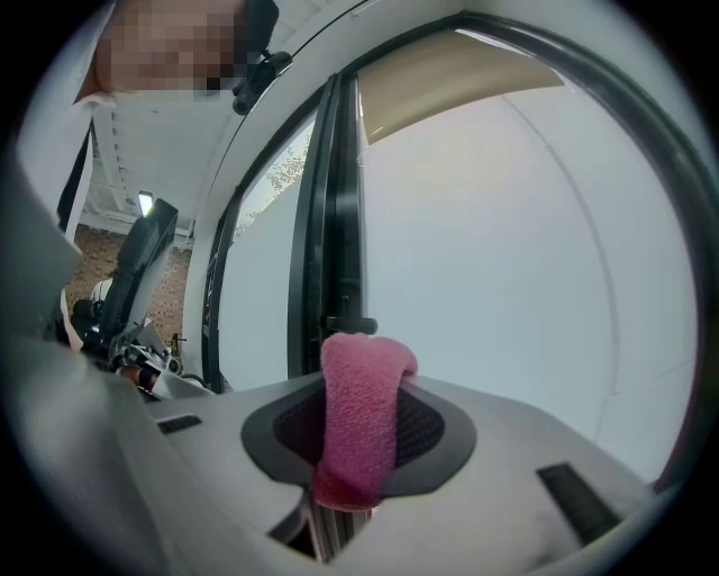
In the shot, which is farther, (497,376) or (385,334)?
(385,334)

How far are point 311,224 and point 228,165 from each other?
1773 mm

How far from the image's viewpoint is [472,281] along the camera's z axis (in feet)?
0.741

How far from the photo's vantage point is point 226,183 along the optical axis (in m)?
1.426

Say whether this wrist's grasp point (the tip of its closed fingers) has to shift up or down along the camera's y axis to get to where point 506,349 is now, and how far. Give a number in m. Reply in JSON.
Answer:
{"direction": "down", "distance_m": 0.039}

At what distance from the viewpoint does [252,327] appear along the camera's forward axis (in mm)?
760

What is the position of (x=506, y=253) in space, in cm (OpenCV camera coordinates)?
(21.5, -4.4, 20.3)

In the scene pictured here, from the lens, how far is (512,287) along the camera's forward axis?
0.192 m

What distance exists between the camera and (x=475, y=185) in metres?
0.245

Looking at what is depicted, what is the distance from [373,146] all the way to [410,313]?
0.436 meters

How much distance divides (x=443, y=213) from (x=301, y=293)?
1.031 ft

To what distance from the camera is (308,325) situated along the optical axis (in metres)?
0.335

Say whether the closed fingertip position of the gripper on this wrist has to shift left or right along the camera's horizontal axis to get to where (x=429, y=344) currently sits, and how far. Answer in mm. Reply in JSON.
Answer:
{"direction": "right", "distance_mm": 116}

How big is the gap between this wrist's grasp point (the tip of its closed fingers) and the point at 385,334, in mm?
192

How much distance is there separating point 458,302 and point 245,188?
2144 mm

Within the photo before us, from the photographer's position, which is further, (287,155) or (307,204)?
(287,155)

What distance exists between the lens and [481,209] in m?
0.235

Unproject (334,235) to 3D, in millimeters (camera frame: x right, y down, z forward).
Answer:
(-59, -108, 375)

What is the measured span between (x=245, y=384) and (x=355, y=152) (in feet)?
3.902

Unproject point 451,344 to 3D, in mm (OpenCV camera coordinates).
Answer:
(136, 92, 229)

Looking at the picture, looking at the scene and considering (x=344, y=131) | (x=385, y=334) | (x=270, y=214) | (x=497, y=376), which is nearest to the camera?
(x=497, y=376)

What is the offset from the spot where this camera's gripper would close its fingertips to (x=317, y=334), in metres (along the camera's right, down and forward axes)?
(-0.078, 0.048, 0.214)

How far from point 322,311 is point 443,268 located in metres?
0.230

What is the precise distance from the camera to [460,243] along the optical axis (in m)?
0.246

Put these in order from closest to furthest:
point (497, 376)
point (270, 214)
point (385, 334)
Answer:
point (497, 376), point (385, 334), point (270, 214)

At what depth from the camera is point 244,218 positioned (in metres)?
1.250

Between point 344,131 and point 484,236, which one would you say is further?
point 344,131
